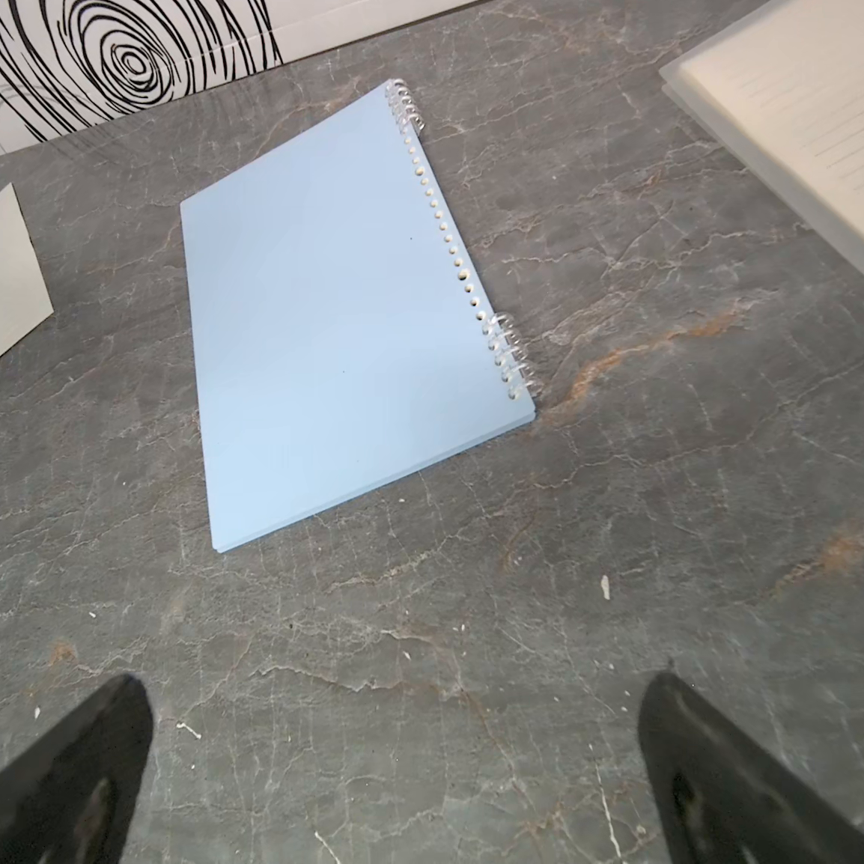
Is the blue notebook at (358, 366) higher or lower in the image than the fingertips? higher
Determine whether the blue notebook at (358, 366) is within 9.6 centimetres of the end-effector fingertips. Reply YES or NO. NO
